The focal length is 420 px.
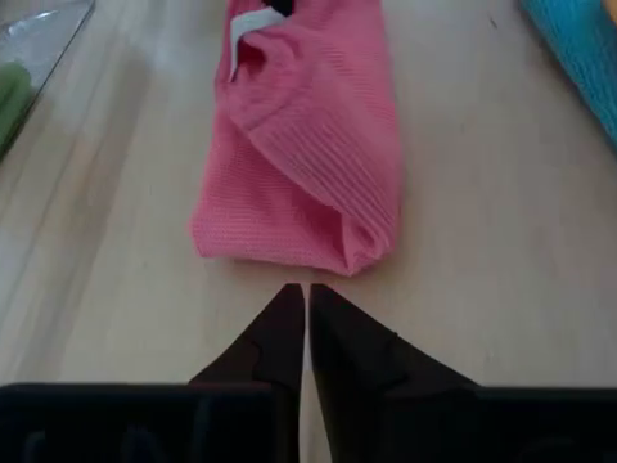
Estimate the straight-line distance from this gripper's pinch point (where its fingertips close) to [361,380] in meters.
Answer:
0.047

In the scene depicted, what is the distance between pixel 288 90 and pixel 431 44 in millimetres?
102

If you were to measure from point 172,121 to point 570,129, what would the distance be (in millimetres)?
197

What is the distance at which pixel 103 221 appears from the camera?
0.704 ft

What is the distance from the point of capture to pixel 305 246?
0.495 ft

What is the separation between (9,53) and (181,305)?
36.5cm

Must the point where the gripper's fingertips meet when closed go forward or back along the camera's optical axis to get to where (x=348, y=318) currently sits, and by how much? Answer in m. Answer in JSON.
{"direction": "back", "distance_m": 0.026}

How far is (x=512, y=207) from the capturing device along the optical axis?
0.156 meters

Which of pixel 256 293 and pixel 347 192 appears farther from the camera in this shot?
pixel 256 293

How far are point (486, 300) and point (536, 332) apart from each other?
1.7 centimetres

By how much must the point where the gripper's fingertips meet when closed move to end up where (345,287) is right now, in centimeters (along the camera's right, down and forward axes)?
(1.2, 0.1, 4.8)

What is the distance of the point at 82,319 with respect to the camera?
0.185 meters

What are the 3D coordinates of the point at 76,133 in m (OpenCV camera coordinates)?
(-0.156, -0.066, 0.267)

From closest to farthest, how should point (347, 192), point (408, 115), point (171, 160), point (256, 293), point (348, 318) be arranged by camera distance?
1. point (348, 318)
2. point (347, 192)
3. point (256, 293)
4. point (408, 115)
5. point (171, 160)

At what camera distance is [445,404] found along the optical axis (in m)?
0.042

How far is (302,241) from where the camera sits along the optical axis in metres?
0.151

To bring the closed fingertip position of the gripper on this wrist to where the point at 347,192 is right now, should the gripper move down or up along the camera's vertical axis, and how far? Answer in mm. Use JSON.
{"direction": "up", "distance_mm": 33}

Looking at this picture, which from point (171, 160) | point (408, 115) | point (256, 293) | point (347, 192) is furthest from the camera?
point (171, 160)

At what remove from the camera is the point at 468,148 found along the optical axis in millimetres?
174

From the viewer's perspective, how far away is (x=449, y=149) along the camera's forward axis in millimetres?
176

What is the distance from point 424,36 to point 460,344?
0.156 meters

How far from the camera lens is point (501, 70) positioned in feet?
0.623

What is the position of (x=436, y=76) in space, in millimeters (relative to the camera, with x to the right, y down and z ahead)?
(59, -72, 199)

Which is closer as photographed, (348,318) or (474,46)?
(348,318)

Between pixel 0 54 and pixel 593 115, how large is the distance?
474mm

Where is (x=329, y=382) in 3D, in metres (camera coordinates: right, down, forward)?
(0.004, 0.030, 0.083)

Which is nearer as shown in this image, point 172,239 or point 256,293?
point 256,293
